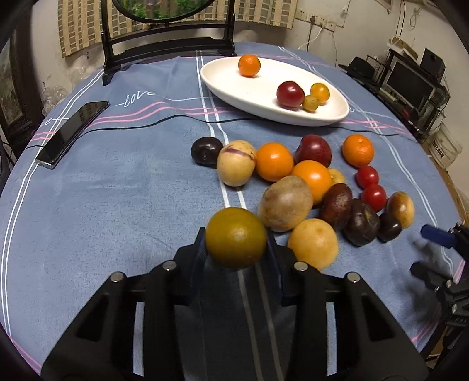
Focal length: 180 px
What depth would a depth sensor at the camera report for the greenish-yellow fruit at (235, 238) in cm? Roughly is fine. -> 10 cm.
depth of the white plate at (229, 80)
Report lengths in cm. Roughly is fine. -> Close to 29 cm.
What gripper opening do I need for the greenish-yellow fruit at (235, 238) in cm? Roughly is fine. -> Roughly 4 cm.
